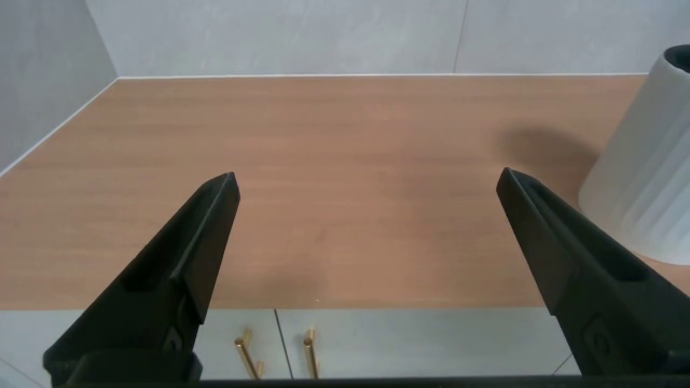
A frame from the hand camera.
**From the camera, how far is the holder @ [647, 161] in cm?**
33.0 centimeters.

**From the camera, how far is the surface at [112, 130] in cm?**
59.3 centimeters.

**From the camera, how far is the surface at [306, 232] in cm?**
40.8 centimeters.

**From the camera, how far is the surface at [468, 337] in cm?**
38.4 centimeters.

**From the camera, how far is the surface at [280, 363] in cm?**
42.8 centimeters.

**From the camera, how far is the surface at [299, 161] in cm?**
51.6 centimeters.

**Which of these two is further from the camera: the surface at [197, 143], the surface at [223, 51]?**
The surface at [223, 51].

